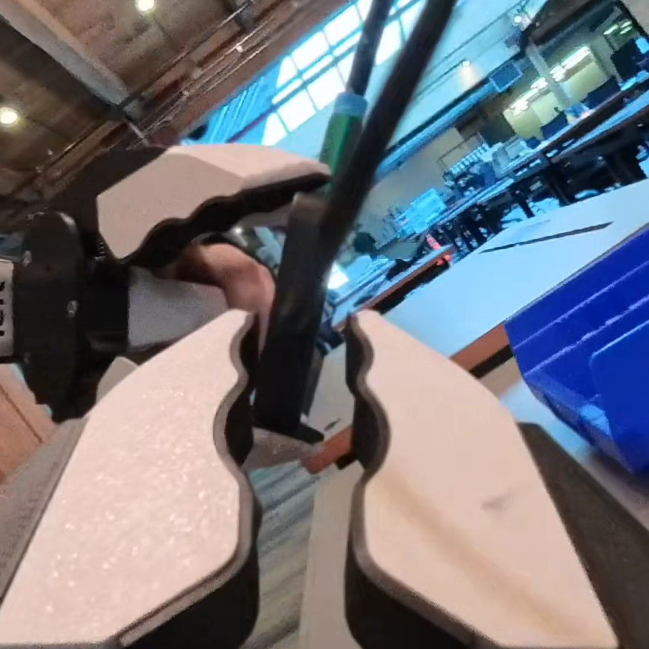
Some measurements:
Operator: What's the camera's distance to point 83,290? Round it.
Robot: approximately 21 cm
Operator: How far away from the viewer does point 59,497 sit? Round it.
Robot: approximately 8 cm
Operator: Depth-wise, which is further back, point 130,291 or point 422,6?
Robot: point 130,291
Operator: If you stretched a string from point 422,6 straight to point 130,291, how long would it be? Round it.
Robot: approximately 15 cm
